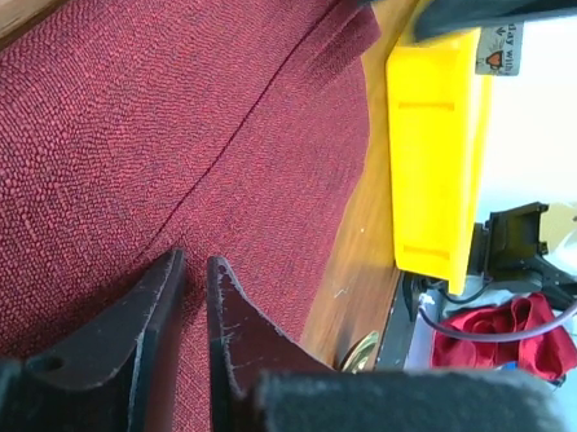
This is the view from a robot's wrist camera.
Could you tell me how far to the left or right the yellow tray at (437, 98) is from the fingers, in cm? Round it. Number only. Count left as positive. -> -17
Would moving the gripper 8 cm in its pointing direction leave it still before the yellow tray at (437, 98)? Answer yes or no. -> yes
distance gripper fingertips→the cloth at (181, 109), in cm? Round it. Number only. -> 5
